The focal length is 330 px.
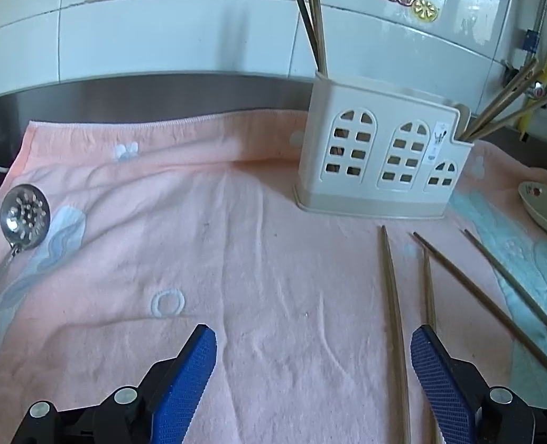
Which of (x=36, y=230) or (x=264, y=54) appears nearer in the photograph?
(x=36, y=230)

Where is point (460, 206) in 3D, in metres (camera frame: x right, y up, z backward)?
(0.266, 0.027, -0.414)

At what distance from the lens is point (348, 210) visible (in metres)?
0.348

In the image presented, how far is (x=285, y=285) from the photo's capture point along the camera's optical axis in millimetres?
255

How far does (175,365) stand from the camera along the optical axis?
0.285ft

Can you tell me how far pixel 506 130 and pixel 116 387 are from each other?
64.9cm

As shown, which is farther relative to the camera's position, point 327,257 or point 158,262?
point 327,257

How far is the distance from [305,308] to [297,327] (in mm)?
20

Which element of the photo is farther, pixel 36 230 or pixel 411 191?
pixel 411 191

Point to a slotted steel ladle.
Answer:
(16, 232)

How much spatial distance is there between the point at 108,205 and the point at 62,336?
0.160 meters

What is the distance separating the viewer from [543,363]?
19.3 centimetres

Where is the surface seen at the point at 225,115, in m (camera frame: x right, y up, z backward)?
(-0.063, 0.134, -0.395)

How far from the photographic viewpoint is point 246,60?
0.392m

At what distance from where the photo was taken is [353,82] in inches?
12.71

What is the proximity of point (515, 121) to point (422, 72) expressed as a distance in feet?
0.792

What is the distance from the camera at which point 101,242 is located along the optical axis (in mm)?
266

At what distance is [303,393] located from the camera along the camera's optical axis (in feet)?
0.587
